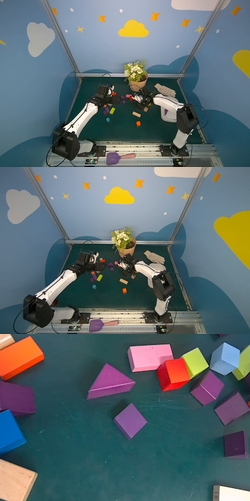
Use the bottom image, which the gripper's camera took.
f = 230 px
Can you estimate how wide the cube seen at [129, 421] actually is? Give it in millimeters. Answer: 30 mm
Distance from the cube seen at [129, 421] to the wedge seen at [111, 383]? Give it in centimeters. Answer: 4.7 cm
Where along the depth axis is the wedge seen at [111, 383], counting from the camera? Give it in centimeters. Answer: 26.8 cm
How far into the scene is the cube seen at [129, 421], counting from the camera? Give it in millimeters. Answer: 278 mm
